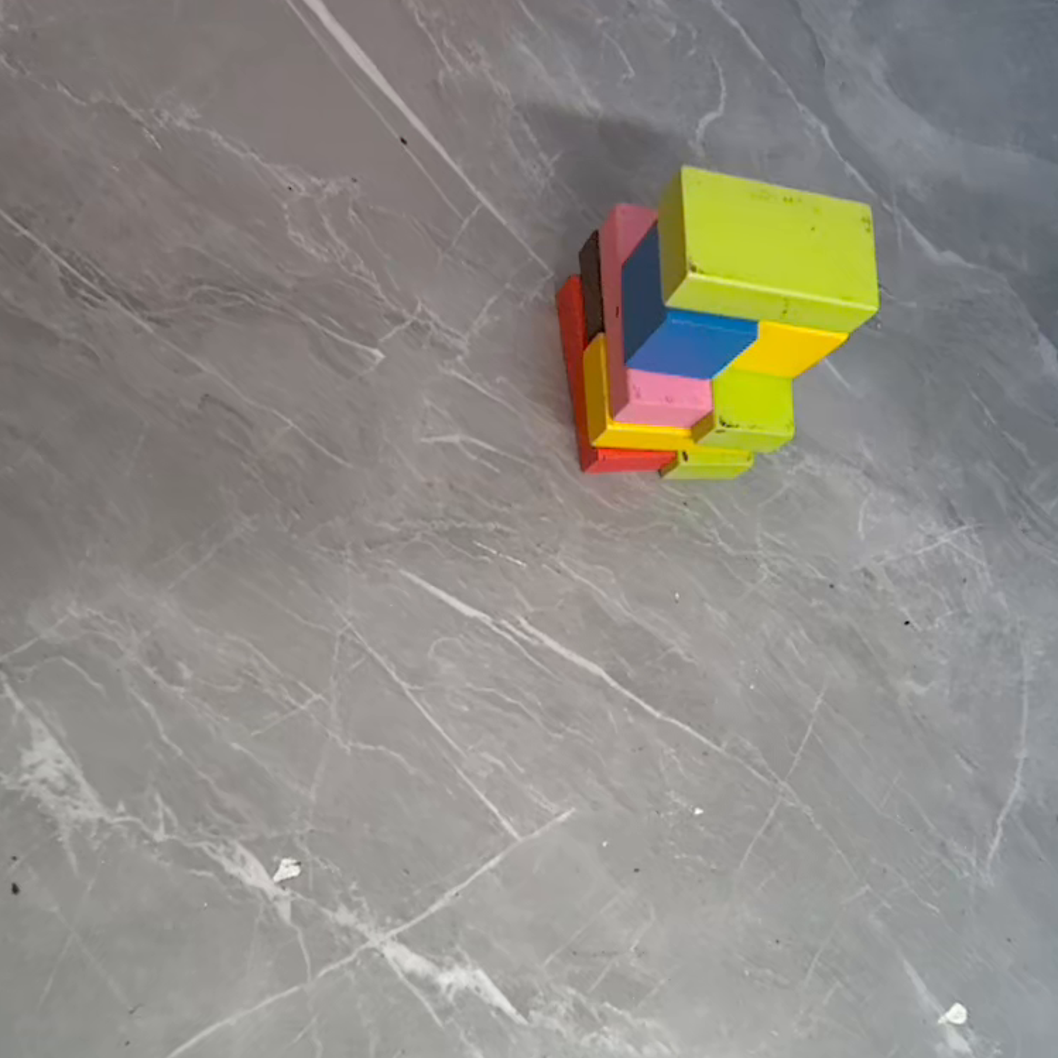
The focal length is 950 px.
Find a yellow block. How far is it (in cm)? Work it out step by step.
Pixel: (763, 247)
Endpoints: (660, 233), (876, 269)
Span in the image = sqrt((876 - 660)^2 + (269 - 233)^2) = 219 px
True span: about 6.3 cm
Distance from the camera = focal length * true span / span in the image = 950 * 6.3 / 219 = 27.3 cm
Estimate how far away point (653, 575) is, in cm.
33.2
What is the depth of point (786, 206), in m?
0.258
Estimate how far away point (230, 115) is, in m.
0.299
